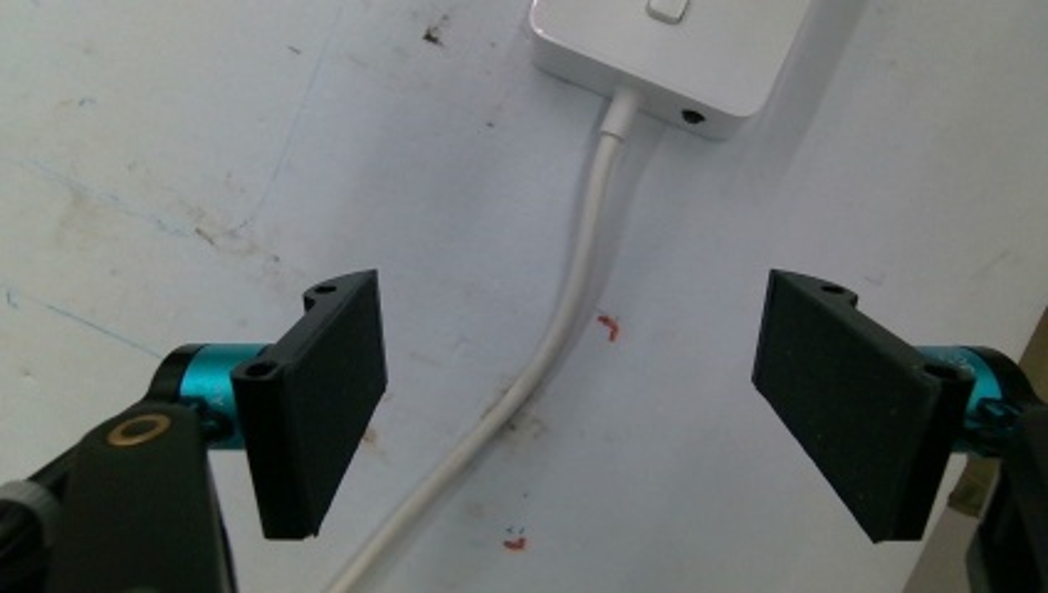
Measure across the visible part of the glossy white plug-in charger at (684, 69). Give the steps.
True size ~ 8.3 cm
Opposite edges: (545, 69), (779, 69)
Apparent size = 779 - 545 = 234 px
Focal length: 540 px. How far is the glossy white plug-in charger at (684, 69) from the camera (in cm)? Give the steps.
Depth = focal length * true size / apparent size = 540 * 8.3 / 234 = 19.2 cm
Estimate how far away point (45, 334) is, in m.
0.235
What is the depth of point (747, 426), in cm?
21.2
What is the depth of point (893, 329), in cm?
20.6
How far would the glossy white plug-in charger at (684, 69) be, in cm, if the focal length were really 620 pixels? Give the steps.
Depth = focal length * true size / apparent size = 620 * 8.3 / 234 = 22.0 cm
